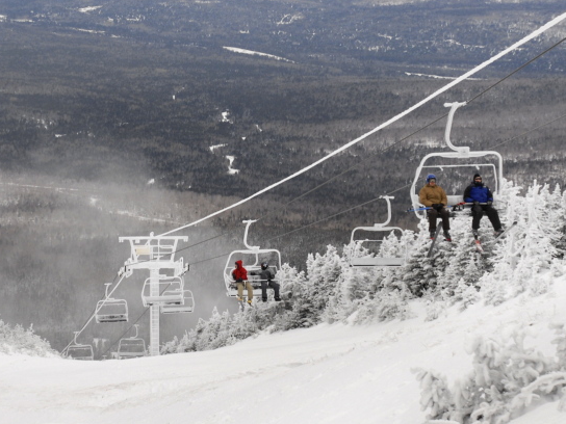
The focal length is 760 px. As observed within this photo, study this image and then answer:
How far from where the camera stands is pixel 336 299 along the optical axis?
116 ft

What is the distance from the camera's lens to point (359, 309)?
2998 centimetres

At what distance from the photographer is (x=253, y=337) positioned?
37.5 metres

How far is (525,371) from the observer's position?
6.83 metres

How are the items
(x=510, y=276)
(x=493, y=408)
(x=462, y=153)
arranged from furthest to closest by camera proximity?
1. (x=510, y=276)
2. (x=462, y=153)
3. (x=493, y=408)

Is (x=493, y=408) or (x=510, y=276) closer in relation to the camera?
(x=493, y=408)

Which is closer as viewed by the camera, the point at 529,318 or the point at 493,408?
the point at 493,408

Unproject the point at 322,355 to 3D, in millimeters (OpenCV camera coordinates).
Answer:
(1013, 3825, 20594)

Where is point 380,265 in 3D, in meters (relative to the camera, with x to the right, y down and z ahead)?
(1.99, 1.10, 16.01)

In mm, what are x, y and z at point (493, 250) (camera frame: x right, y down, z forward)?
(7243, 1332, 27117)

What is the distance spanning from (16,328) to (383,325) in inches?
1182

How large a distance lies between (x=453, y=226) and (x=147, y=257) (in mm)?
12379

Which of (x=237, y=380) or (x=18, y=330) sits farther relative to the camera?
(x=18, y=330)

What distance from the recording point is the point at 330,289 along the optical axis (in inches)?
1493

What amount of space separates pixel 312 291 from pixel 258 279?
17315 millimetres

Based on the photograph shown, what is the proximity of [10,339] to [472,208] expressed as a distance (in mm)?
34352

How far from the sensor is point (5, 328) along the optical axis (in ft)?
142

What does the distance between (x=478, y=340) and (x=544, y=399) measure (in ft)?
2.34

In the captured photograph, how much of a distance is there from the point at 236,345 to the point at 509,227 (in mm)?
13489

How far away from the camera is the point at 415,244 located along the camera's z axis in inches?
1162

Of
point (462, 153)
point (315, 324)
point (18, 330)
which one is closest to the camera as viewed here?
point (462, 153)

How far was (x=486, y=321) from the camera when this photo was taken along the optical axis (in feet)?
50.2

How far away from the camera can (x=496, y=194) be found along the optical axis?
1729 centimetres
